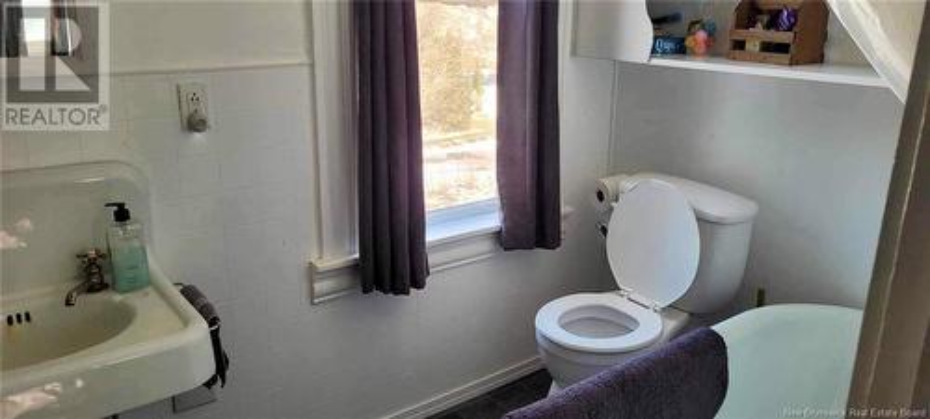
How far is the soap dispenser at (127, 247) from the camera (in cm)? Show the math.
Edges: (121, 201), (132, 291)
True size ≈ 19.6 cm
Size in the image = √((132 − 121)² + (291 − 201)²) = 91 px
Focal length ≈ 660 px
Depth = focal length × true size / size in the image = 660 × 19.6 / 91 = 142.2 cm
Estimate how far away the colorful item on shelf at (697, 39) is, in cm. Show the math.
Edges: (699, 18), (699, 56)
True size ≈ 12.2 cm
Size in the image = 56 − 18 = 38 px
Depth = focal length × true size / size in the image = 660 × 12.2 / 38 = 211.9 cm
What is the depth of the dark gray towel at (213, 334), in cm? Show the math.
Edges: (193, 284), (221, 387)
True size ≈ 23.8 cm
Size in the image = √((221 − 193)² + (387 − 284)²) = 107 px
Depth = focal length × true size / size in the image = 660 × 23.8 / 107 = 146.8 cm
